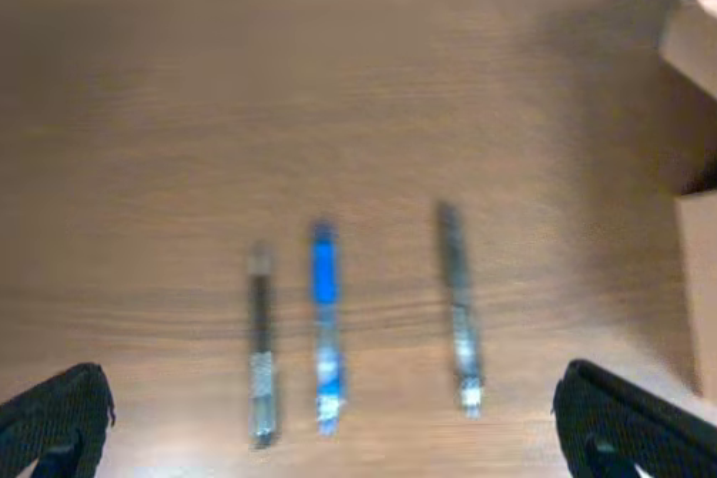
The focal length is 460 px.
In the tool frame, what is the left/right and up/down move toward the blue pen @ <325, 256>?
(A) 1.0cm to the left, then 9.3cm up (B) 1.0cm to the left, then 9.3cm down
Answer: B
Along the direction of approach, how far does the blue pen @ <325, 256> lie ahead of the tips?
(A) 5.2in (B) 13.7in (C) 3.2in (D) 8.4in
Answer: D
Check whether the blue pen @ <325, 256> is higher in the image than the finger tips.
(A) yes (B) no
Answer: A
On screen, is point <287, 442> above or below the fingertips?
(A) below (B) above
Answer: A
